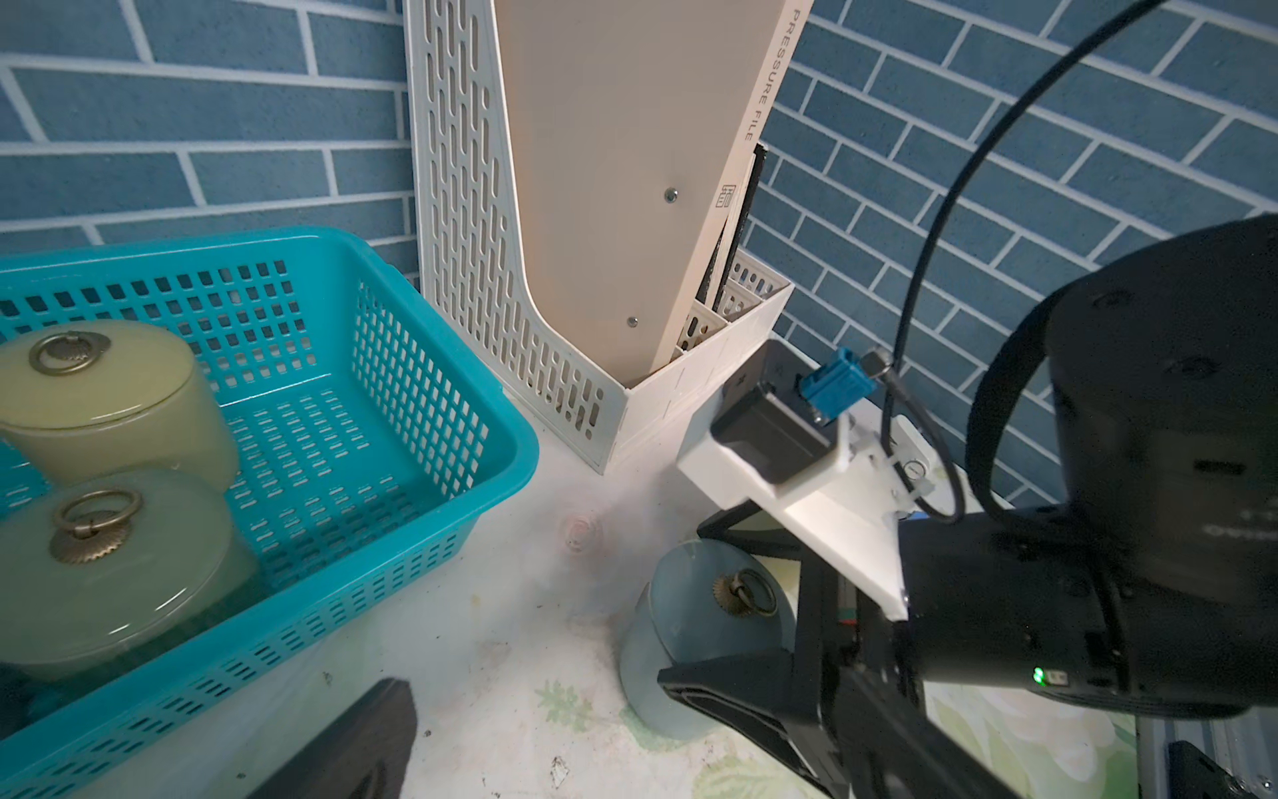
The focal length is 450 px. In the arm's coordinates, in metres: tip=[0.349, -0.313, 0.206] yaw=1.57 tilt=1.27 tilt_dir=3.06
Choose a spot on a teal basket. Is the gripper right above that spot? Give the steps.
Teal basket: at (383, 437)
Going straight down, the gripper lands: below the image
Gap right in the image: about -0.144 m
Gap up in the image: about 0.214 m
Image right, in the arm's axes = (cos(yaw), sin(yaw)) = (cos(1.57), sin(1.57)) = (0.001, 1.000)
Image up, in the arm's axes = (-sin(yaw), cos(yaw)) = (-1.000, 0.001)
Move = gap right * image right + gap up * image up = -0.144 * (0.001, 1.000) + 0.214 * (-1.000, 0.001) = (-0.214, -0.144) m
Goal = tip + move = (0.349, -0.313) + (-0.214, -0.144) = (0.135, -0.457) m
Length of the move = sqrt((-0.214)^2 + (-0.144)^2) = 0.258 m
Lined up (within 0.02 m)? 0.258 >= 0.02, so no
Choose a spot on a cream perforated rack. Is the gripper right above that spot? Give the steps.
Cream perforated rack: at (606, 417)
Going straight down, the gripper lands: below the image
Gap right in the image: about 0.022 m
Gap up in the image: about 0.224 m
Image right, in the arm's axes = (cos(yaw), sin(yaw)) = (cos(1.57), sin(1.57)) = (0.001, 1.000)
Image up, in the arm's axes = (-sin(yaw), cos(yaw)) = (-1.000, 0.001)
Move = gap right * image right + gap up * image up = 0.022 * (0.001, 1.000) + 0.224 * (-1.000, 0.001) = (-0.224, 0.022) m
Goal = tip + move = (0.349, -0.313) + (-0.224, 0.022) = (0.125, -0.291) m
Length of the move = sqrt((-0.224)^2 + 0.022^2) = 0.225 m
Lined up (within 0.02 m)? 0.225 >= 0.02, so no
